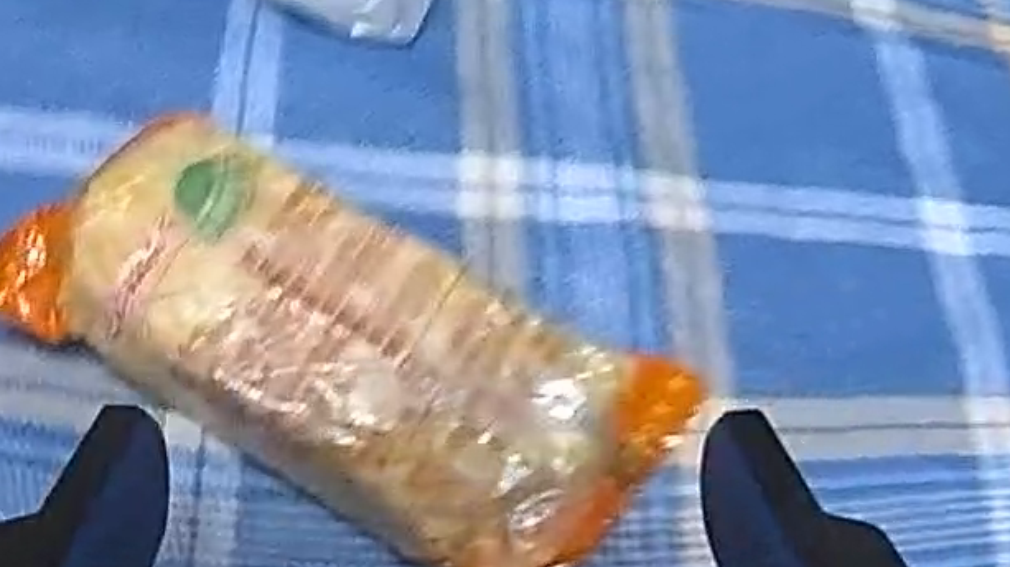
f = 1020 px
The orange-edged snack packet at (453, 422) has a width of forty millimetres.
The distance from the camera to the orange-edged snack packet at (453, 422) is one hundred forty-one millimetres.
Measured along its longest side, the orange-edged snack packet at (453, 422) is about ninety-four millimetres.
